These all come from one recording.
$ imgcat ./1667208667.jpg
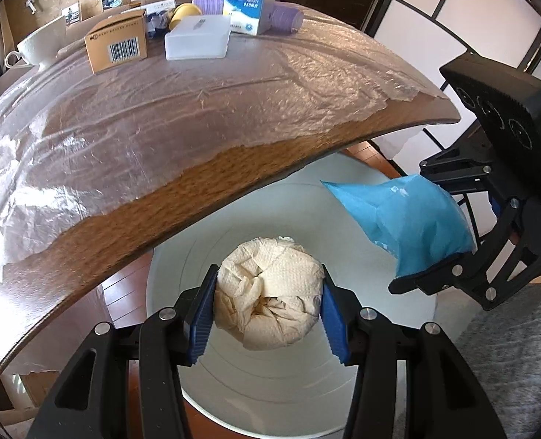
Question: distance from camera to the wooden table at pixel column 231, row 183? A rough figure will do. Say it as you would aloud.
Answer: One hundred three millimetres

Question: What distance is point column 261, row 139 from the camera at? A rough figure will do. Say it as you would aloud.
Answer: One hundred fourteen millimetres

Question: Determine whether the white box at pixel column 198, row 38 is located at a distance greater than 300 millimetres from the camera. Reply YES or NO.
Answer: NO

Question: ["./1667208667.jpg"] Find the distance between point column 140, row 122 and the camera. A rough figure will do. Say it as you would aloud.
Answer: One hundred four millimetres

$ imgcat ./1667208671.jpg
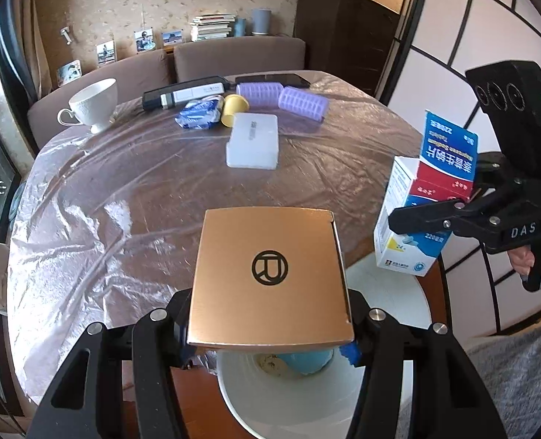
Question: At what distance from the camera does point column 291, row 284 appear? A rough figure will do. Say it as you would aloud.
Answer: Sixty-eight millimetres

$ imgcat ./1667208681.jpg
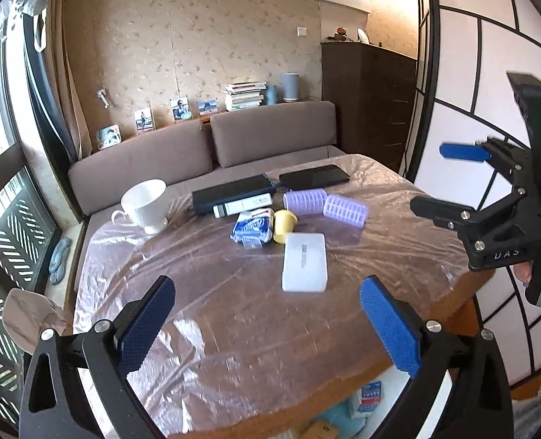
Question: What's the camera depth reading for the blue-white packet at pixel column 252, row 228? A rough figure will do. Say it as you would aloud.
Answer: Three hundred three millimetres

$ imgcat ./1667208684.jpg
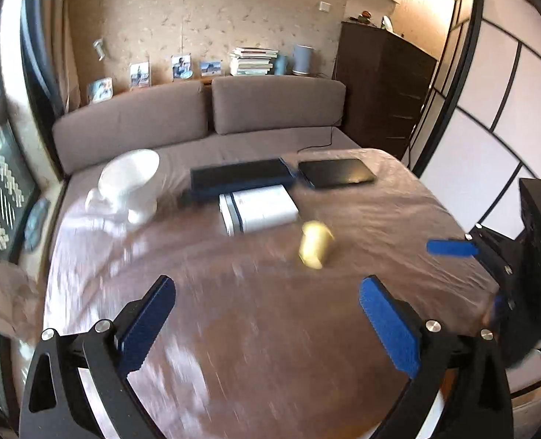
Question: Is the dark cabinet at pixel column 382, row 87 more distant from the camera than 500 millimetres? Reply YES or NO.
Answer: YES

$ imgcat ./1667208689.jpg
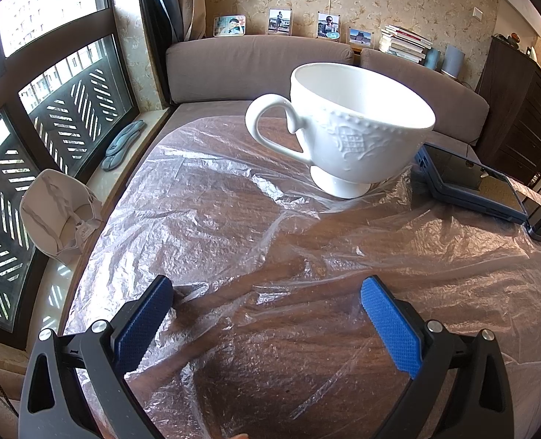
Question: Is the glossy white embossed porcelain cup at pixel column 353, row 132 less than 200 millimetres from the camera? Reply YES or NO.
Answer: YES

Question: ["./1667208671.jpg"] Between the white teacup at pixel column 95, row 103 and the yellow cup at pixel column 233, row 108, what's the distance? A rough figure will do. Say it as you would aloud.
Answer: Two hundred one millimetres

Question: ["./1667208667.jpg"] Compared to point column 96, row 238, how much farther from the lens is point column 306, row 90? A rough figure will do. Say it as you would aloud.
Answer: Sixty-five millimetres

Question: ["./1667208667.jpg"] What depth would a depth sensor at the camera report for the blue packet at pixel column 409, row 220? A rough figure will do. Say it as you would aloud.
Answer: One hundred sixteen millimetres

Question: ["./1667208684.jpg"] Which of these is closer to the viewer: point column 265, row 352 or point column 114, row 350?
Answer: Point column 114, row 350

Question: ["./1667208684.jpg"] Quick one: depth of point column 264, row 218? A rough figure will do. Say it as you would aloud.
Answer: Two hundred sixty-four millimetres

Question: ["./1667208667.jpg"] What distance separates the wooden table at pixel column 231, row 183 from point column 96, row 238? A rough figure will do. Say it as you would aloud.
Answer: Sixty-nine millimetres

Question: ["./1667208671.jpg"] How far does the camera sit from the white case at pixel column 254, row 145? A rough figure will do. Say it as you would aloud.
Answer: Two hundred nineteen millimetres

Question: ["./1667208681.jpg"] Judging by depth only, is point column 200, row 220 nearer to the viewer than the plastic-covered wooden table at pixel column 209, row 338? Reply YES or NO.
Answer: NO

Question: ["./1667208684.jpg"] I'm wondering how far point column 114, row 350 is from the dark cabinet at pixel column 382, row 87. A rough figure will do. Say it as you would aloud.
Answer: One thousand six hundred ninety-five millimetres

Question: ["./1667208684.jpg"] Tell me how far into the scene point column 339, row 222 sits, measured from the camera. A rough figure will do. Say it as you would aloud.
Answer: Two hundred ninety-five millimetres

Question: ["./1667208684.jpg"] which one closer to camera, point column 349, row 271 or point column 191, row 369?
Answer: Point column 191, row 369

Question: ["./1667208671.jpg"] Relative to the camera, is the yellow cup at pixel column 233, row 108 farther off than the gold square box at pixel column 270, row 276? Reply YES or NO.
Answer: YES

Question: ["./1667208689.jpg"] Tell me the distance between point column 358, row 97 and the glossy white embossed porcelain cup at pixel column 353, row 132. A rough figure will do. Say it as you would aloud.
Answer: Sixty-seven millimetres

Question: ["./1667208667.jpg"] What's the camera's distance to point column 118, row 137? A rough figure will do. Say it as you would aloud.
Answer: Ninety-eight millimetres

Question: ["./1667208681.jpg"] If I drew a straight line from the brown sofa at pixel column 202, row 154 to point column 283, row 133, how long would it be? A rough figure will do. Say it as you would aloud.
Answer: Five hundred fifty-six millimetres

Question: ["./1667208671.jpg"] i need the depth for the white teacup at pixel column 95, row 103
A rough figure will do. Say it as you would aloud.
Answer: Two hundred eight millimetres

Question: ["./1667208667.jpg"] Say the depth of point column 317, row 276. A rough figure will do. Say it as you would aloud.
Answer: Ninety-two millimetres

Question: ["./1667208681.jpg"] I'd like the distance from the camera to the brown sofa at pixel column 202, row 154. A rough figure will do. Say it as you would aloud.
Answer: One thousand two hundred ninety millimetres

